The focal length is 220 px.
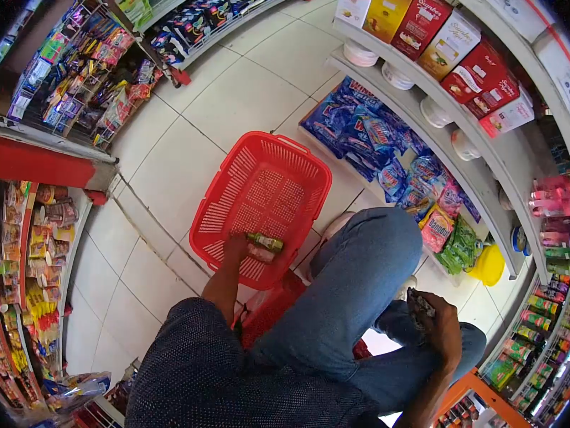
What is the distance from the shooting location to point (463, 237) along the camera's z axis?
1.946 ft

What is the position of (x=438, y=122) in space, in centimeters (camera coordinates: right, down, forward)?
(34.9, -21.2, 37.7)

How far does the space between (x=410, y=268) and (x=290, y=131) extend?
2.179 ft

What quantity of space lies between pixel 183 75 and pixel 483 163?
1.13 meters

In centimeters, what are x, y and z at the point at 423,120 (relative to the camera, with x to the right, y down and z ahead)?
(32.7, -22.4, 40.8)

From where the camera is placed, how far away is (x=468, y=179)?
0.40 m

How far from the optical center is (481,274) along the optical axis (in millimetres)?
616

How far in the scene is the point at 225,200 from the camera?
702 millimetres

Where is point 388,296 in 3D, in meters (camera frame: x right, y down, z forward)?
(0.160, 0.125, 0.293)

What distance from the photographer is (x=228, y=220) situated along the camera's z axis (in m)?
0.79

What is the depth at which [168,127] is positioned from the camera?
0.82m

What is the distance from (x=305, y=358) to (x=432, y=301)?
27.1 centimetres

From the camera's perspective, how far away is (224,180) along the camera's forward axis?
2.042 feet

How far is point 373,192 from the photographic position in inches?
27.40

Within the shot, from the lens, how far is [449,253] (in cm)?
60.6
